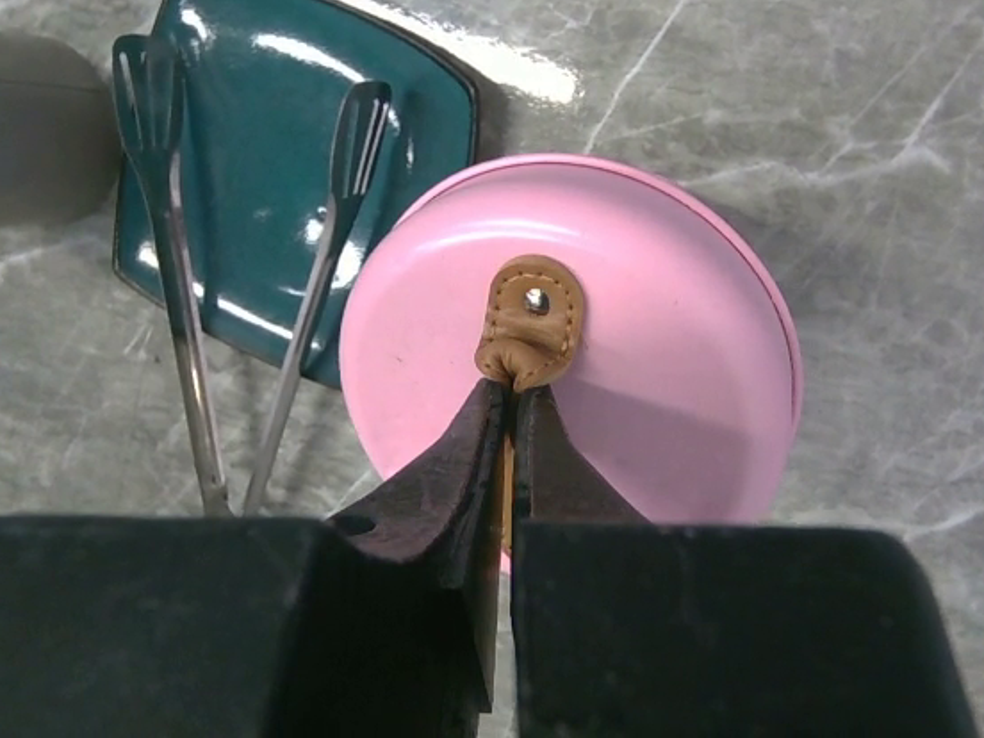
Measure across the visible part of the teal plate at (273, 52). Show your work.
Physical size ≈ 18.8 cm
Edge pixels: (208, 334), (349, 7)
Size in the image = sqrt((349 - 208)^2 + (334 - 7)^2) = 356 px
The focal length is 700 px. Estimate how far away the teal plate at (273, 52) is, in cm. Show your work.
Distance = focal length * physical size / size in the image = 700 * 18.8 / 356 = 37.0 cm
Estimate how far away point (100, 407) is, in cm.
43.5
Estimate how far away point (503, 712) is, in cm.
7.6
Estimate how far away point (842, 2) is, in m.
0.299
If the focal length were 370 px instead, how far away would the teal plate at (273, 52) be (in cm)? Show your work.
Distance = focal length * physical size / size in the image = 370 * 18.8 / 356 = 19.5 cm
